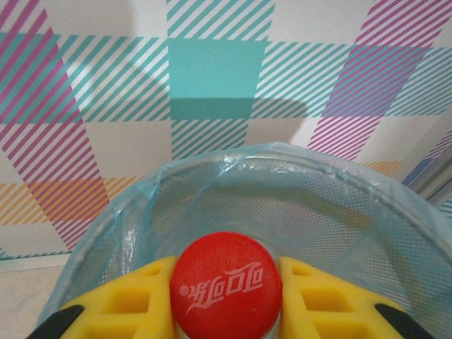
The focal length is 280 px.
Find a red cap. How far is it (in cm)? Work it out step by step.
Location: (227, 289)
Edges: (169, 285), (281, 285)
Size in pixels = 281 - 169 = 112 px
Real size ≈ 3.0 cm
Depth = focal length * real size / size in pixels = 280 * 3.0 / 112 = 7.5 cm
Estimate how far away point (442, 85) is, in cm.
32.3
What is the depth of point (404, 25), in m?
0.26
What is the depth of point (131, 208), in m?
0.19
